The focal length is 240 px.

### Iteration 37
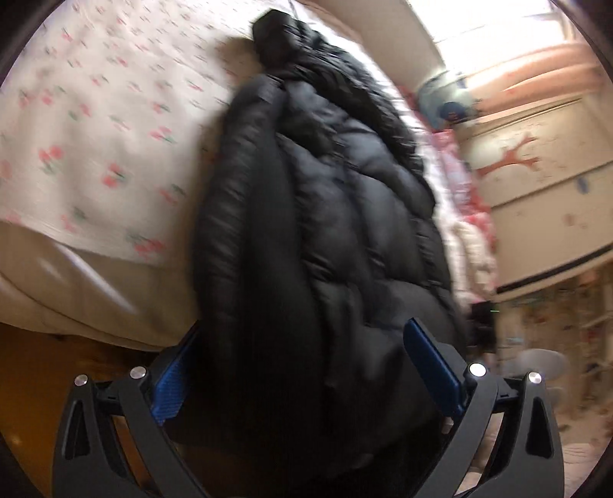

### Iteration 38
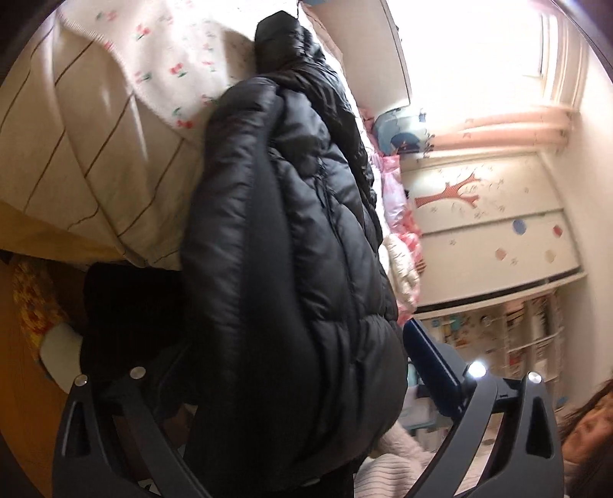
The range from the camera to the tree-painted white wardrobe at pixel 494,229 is 1364 mm.
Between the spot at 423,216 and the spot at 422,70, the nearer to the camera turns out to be the spot at 422,70.
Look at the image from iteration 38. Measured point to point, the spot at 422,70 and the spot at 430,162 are 828 mm apart.
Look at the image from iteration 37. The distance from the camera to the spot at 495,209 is 1195 mm.
